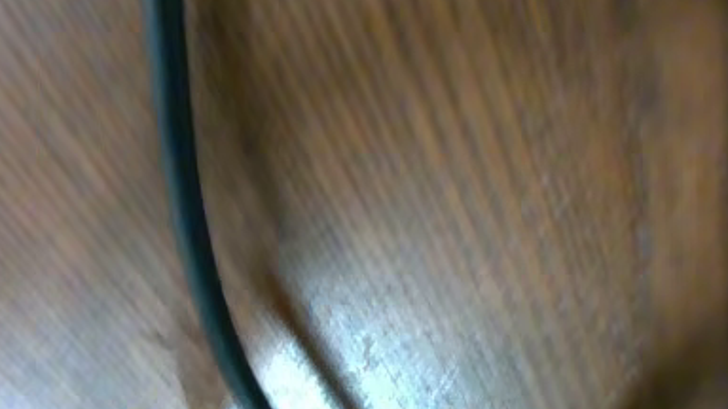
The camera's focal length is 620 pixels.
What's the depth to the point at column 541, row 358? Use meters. 0.082 m.
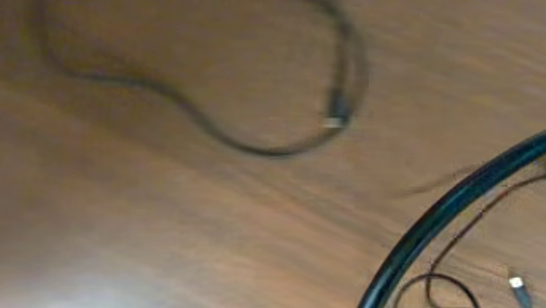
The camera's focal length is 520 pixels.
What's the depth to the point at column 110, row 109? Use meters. 0.489 m.
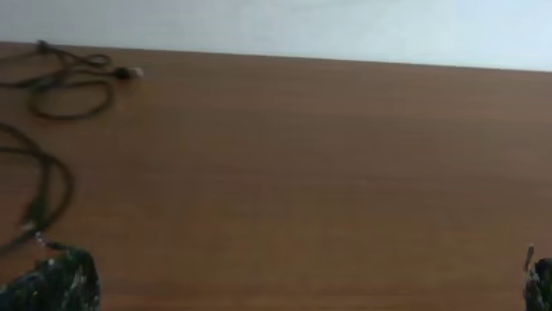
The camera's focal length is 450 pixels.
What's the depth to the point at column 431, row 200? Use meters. 0.376 m.
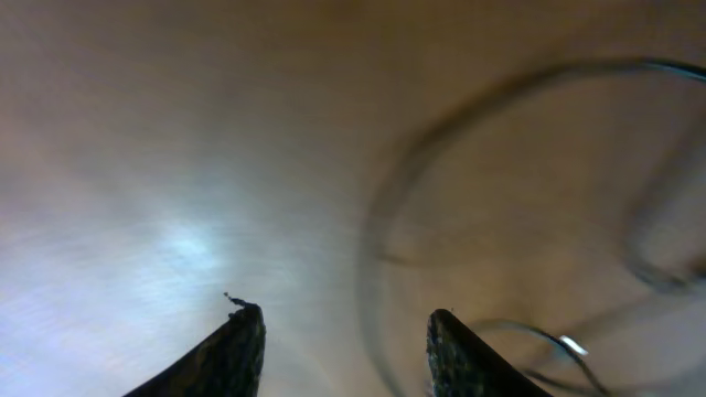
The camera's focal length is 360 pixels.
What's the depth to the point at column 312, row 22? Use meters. 0.109 m.
